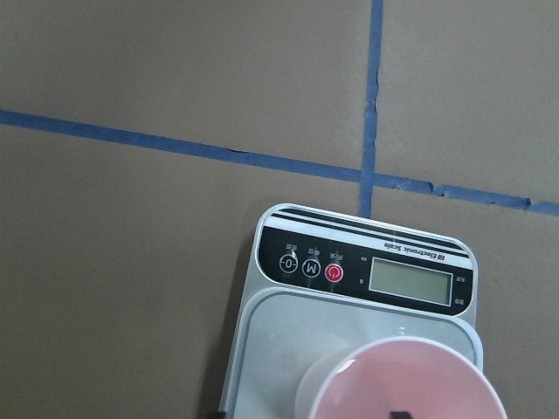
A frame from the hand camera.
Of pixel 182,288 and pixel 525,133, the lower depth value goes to pixel 182,288.
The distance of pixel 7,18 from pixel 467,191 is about 362 millimeters.
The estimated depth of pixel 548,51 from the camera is 346 millimeters.
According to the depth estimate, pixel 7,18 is 293 millimeters from the camera.
